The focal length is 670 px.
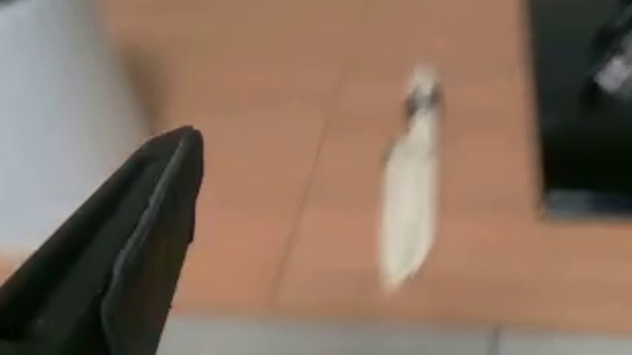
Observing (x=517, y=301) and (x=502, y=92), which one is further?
(x=502, y=92)

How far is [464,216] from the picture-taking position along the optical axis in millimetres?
490

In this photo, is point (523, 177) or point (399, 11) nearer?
point (523, 177)

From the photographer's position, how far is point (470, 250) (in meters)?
0.467

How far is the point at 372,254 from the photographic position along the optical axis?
0.478 metres

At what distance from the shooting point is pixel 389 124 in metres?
0.577

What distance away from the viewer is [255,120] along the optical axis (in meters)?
0.606

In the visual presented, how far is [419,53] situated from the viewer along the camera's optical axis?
0.649 metres

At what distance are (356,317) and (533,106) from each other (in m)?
0.256

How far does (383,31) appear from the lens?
68.6cm

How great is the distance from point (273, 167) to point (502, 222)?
194 mm

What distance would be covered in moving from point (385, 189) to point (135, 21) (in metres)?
0.395

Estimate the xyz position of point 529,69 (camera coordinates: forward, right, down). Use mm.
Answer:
(606, 203, -102)

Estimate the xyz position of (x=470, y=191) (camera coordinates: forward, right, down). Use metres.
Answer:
(0.507, 0.121, 0.011)

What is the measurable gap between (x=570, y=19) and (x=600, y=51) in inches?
2.42

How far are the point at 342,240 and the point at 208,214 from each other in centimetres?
11.0

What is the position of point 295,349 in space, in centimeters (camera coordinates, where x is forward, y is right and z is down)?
(46.7, -1.2, 11.9)

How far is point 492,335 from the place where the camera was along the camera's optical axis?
1.415 feet

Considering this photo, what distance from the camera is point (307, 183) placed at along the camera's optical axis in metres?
0.539

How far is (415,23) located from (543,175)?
25.8cm
